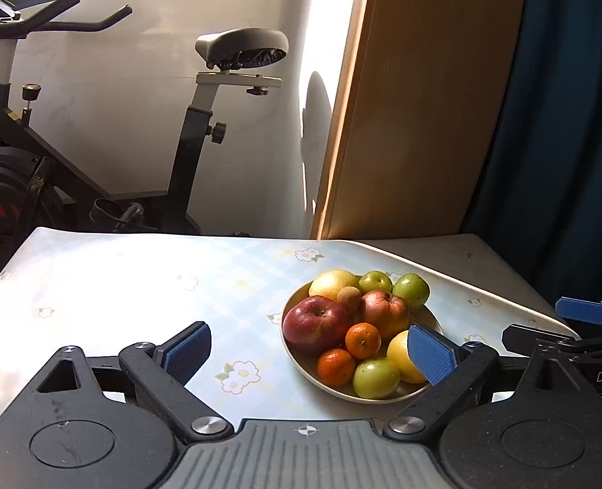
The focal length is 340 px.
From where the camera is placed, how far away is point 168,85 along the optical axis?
0.902 metres

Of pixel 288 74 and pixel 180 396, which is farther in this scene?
pixel 288 74

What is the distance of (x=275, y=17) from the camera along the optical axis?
859 mm

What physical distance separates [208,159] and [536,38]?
999 millimetres

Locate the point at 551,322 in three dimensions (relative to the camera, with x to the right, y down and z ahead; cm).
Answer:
(44.2, 13.8, 45.9)

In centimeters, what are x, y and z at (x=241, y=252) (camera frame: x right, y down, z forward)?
(-9.4, 1.2, 52.2)

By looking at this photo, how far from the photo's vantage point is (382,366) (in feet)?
1.032

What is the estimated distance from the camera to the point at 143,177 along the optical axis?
103.9cm

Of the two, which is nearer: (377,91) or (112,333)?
(112,333)

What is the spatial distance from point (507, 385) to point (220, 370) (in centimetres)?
31.2

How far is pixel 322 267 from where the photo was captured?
0.518m

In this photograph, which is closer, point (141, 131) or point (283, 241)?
point (283, 241)

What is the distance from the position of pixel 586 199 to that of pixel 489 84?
0.279 metres

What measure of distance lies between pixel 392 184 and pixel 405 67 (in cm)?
21.3

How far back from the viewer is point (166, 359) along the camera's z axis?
0.101 m

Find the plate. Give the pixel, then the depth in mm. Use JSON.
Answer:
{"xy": [295, 358], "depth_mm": 338}

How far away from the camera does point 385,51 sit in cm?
43.9

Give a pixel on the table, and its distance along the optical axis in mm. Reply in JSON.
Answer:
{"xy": [134, 284], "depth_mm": 422}

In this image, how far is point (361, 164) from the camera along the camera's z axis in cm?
54.8
